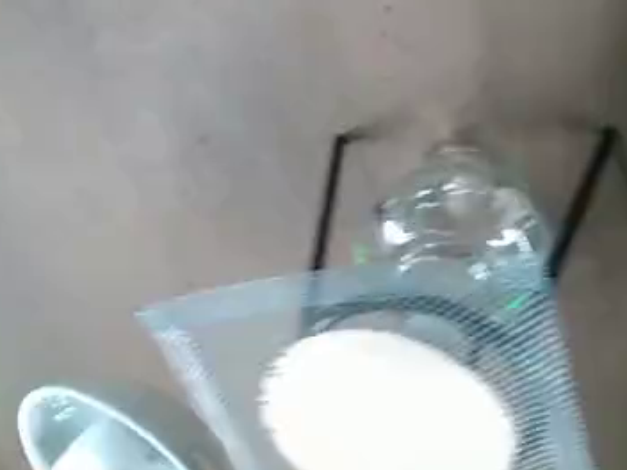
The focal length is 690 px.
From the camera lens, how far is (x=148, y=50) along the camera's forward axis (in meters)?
0.322

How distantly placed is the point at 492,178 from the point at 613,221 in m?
0.062

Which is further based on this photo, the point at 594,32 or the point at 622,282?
the point at 622,282

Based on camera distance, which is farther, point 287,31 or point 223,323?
point 287,31

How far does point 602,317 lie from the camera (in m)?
0.327

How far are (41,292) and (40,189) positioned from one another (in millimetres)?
84

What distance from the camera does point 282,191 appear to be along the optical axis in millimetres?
341

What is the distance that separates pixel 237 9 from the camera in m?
0.299

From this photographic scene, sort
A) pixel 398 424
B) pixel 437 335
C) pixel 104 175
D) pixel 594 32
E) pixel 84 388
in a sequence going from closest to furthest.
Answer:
pixel 84 388
pixel 437 335
pixel 398 424
pixel 594 32
pixel 104 175

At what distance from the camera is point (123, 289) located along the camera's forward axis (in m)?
0.415

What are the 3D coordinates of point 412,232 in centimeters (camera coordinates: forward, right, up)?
(27.7, 3.9, 0.1)

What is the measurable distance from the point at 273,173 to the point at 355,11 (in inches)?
3.44

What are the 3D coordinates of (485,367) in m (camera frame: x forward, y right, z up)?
(0.199, 0.049, -0.039)

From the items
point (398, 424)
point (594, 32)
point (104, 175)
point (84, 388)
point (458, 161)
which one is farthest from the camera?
point (104, 175)

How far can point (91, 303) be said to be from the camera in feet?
1.416

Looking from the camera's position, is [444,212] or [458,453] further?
[444,212]

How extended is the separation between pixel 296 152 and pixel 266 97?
0.029 m

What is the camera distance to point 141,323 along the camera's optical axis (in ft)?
1.399

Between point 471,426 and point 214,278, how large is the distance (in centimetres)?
20.8

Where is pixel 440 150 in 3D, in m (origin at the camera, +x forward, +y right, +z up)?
(0.306, 0.055, 0.036)

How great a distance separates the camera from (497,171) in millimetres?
288

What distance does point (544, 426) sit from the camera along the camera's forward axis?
205mm

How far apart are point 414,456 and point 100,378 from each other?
308 mm
